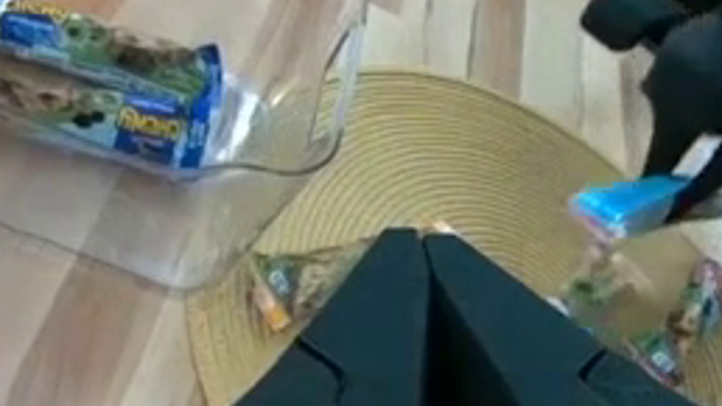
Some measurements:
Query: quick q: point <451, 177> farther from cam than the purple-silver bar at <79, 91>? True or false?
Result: true
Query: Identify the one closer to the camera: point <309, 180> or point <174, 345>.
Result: Of point <309, 180> and point <174, 345>, the shallower in depth is point <174, 345>.
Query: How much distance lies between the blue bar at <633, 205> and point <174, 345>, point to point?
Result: Between the blue bar at <633, 205> and point <174, 345>, the distance is 10.4 in.
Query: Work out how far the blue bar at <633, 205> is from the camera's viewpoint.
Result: The scene depth at the blue bar at <633, 205> is 20.0 in.
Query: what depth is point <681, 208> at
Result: The distance between the lens and point <681, 208> is 20.2 in.
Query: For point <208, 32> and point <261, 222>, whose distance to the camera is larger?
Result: Of point <208, 32> and point <261, 222>, the more distant from the viewpoint is point <208, 32>.
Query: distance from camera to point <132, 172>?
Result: Point <132, 172> has a depth from the camera of 17.5 in.
